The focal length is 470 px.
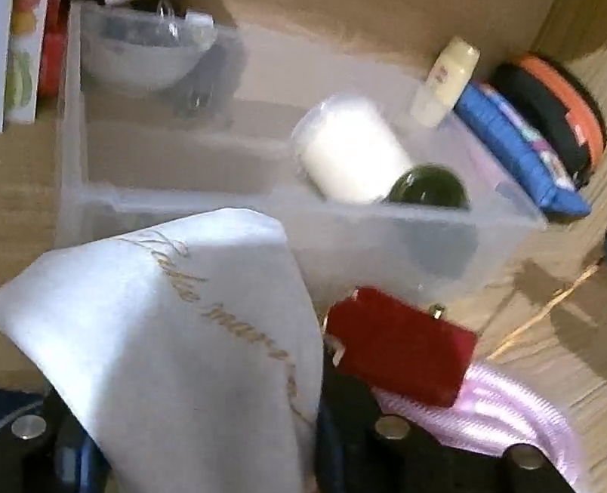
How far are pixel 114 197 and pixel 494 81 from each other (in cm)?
48.6

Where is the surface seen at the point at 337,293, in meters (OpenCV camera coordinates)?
(0.016, 0.022, 0.220)

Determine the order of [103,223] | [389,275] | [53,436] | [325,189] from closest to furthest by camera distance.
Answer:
[53,436]
[103,223]
[389,275]
[325,189]

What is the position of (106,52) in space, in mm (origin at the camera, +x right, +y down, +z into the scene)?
(-111, -114, 235)

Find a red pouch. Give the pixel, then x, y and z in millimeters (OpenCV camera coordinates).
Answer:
[400, 344], at (41, 40, 186)

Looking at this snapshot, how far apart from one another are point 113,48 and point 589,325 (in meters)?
0.421

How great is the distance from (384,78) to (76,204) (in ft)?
0.867

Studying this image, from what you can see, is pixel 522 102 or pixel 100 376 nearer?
pixel 100 376

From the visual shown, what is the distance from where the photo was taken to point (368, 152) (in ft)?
0.829

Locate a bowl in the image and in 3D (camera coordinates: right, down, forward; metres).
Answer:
[137, 57], at (-0.096, -0.113, 0.246)

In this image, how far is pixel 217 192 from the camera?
0.857ft

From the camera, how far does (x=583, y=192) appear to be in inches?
17.94

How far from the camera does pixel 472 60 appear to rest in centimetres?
41.8

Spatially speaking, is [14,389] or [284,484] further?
[14,389]

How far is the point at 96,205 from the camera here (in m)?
0.118

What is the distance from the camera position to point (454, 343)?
7.86 inches

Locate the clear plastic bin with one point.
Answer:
[90,186]

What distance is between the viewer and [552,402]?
25.8cm

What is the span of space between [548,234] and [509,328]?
0.189 m

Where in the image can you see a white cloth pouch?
(189, 352)

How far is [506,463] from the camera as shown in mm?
73
